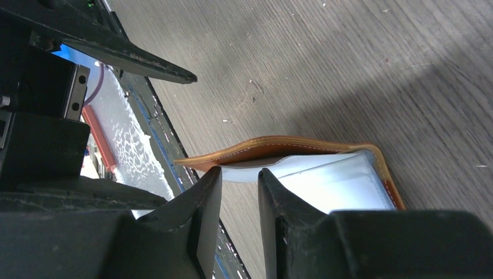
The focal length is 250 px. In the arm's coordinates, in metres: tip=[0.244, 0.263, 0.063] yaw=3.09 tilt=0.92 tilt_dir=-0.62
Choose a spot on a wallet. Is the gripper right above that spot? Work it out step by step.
Wallet: pixel (334, 174)
Where the gripper would land: (238, 173)
Gap right in the picture ≈ 0.036 m
Gap up in the picture ≈ -0.003 m
Picture right, in the arm's axes = (cos(yaw), sin(yaw)) = (cos(3.09), sin(3.09)) = (-0.999, 0.052)
Picture up, in the arm's axes = (-sin(yaw), cos(yaw)) = (-0.052, -0.999)
Move = gap right × picture right + gap up × picture up = 0.036 × (-0.999, 0.052) + (-0.003) × (-0.052, -0.999) = (-0.036, 0.005) m
Goal = tip + move = (0.244, 0.263) + (-0.036, 0.005) = (0.208, 0.268) m
Distance to move = √((-0.036)² + 0.005²) = 0.036 m
Lined up (within 0.02 m)? 0.036 ≥ 0.02, so no
